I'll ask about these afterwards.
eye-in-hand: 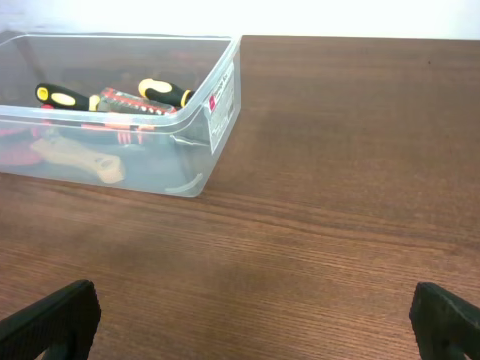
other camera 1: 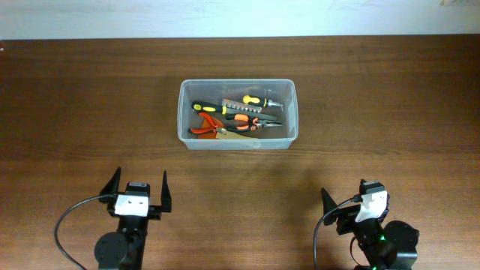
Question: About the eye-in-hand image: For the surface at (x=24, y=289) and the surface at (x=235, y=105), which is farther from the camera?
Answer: The surface at (x=235, y=105)

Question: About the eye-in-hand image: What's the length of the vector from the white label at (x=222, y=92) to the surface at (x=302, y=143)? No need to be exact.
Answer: 107 mm

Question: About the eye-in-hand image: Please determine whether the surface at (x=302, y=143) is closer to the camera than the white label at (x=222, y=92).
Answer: No

